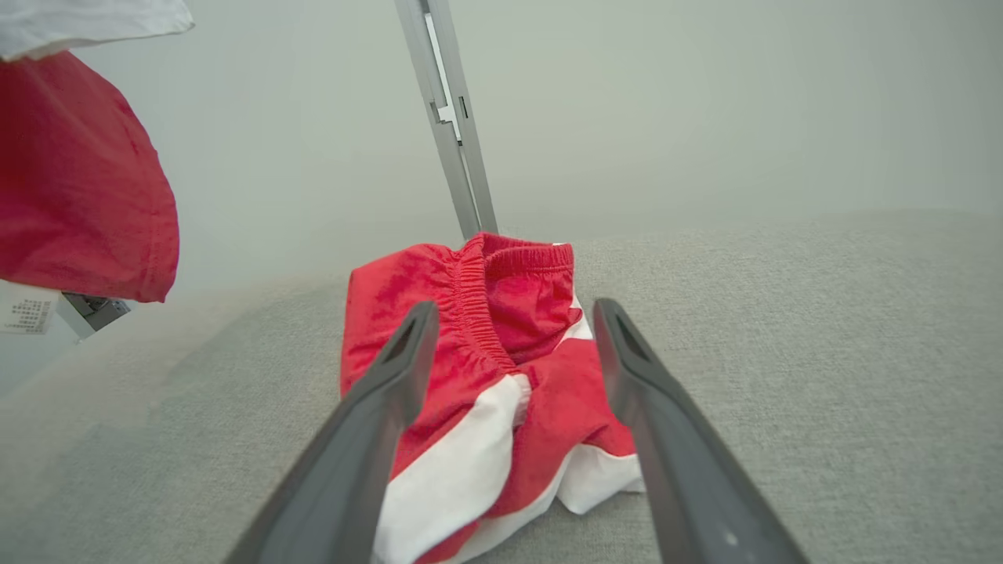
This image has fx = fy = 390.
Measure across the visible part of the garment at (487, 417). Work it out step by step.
Physical size ≈ 14.7 cm
Endpoints: (454, 251), (511, 533)
Size in the image = √((511 − 454)² + (533 − 251)²) = 288 px
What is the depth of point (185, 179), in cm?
78.2
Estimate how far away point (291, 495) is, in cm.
5.6
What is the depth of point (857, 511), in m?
0.150
